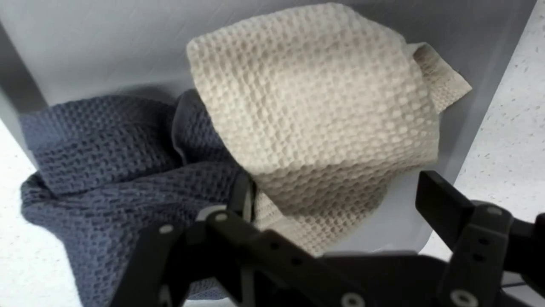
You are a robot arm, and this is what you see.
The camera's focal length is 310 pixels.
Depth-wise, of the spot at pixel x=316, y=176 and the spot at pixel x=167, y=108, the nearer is the spot at pixel x=316, y=176.
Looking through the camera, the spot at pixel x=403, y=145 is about 5.3 inches away.
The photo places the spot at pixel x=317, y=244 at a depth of 6.4 inches.
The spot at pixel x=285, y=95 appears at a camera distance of 5.1 inches.
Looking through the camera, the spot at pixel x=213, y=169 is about 6.6 inches away.
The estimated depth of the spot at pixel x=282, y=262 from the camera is 3.4 inches.
